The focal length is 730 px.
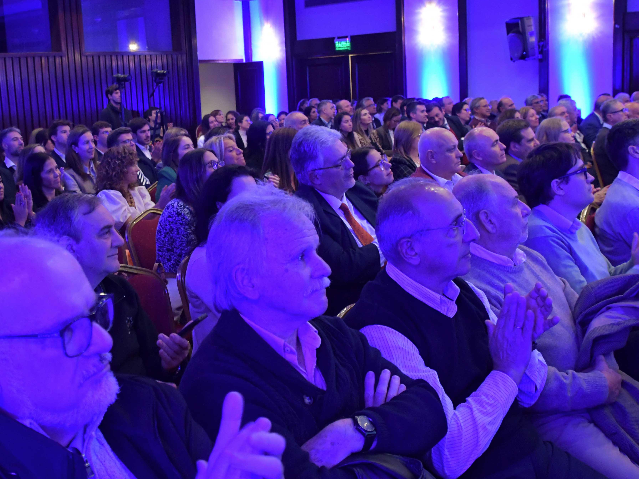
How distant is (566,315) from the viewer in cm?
251

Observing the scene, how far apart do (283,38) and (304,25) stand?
0.50 meters

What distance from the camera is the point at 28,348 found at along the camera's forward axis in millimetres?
1105

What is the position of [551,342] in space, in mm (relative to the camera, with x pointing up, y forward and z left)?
(-326, 2376, -731)

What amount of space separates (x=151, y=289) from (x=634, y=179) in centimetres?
227

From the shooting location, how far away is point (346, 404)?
1.57 m

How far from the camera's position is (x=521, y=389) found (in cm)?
207

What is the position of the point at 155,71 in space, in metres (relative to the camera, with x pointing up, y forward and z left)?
(2.80, 11.89, 2.74)

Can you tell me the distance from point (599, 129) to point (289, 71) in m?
8.45

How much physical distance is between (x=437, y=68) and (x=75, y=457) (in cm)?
1339

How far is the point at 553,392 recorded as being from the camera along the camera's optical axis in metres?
2.15

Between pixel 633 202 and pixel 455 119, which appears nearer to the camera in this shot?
pixel 633 202

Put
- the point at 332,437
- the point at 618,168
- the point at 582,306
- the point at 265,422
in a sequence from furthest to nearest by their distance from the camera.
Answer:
the point at 618,168 → the point at 582,306 → the point at 332,437 → the point at 265,422

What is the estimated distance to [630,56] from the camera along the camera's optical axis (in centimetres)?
1227

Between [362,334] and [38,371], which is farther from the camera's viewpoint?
[362,334]

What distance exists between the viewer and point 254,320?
157 cm

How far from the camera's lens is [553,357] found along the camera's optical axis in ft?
7.78

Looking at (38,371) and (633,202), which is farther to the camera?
(633,202)

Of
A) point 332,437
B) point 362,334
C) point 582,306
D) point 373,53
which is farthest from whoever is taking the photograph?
point 373,53

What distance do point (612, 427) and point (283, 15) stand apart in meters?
14.0

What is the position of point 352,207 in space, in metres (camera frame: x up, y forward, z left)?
(0.17, 3.95, -0.18)

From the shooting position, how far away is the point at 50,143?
8.39 metres

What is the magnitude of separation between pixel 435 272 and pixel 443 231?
114 millimetres
